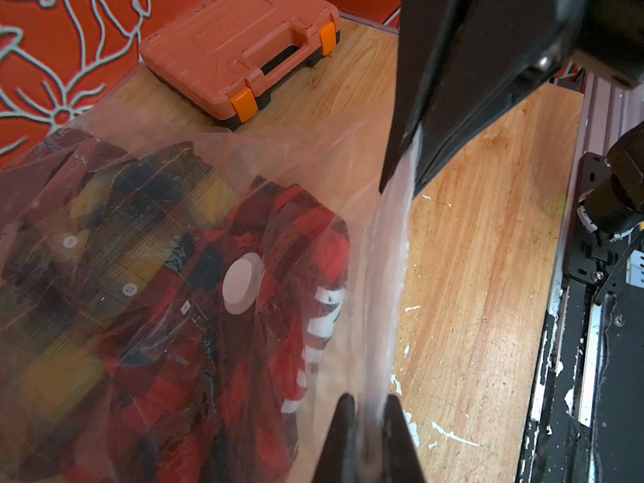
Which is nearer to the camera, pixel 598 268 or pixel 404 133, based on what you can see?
pixel 404 133

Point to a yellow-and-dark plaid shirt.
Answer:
(72, 268)

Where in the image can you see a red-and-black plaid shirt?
(193, 399)

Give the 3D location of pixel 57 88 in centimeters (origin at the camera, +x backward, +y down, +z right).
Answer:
(-49.6, -20.4, -36.8)

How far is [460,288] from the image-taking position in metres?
0.350

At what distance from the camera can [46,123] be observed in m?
0.502

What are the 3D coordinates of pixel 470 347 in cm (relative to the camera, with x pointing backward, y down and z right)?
(-32.2, 11.2, 17.0)

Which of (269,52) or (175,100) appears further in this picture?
(175,100)

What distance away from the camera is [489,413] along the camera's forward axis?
11.60 inches

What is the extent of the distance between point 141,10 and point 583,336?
770mm

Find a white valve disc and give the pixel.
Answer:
(243,282)

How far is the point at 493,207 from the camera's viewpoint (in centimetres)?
38.5

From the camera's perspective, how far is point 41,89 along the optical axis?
0.482m

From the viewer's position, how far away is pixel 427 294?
1.159 ft

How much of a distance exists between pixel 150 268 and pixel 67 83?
32.9 centimetres

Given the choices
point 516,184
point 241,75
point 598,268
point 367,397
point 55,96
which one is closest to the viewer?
point 367,397

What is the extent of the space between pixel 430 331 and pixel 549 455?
0.523 feet

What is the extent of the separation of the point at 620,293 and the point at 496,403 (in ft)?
0.674

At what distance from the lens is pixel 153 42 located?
50.4cm

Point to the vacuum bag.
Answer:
(316, 156)

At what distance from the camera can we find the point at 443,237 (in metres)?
0.379
